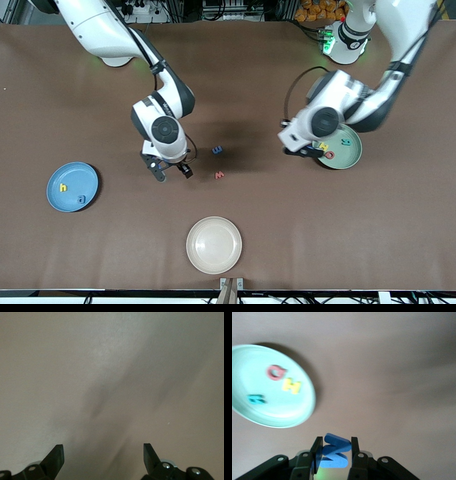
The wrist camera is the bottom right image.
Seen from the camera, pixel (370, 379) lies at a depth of 29.4 cm.
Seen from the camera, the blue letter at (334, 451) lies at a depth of 13.9 cm.
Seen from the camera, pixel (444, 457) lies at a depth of 44.2 cm.
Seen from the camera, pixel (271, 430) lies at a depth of 37.9 cm.
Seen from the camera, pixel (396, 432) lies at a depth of 38.3 cm.
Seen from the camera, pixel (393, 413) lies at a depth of 34.5 cm.
